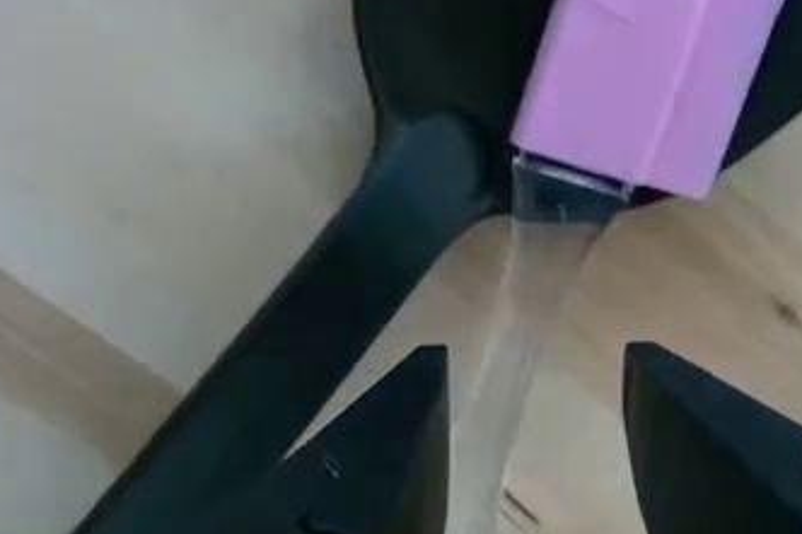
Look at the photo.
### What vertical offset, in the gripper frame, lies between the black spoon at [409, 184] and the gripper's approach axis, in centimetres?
Up 2.4 centimetres

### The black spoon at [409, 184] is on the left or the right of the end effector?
Left

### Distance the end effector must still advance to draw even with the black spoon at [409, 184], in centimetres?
About 1.6 centimetres

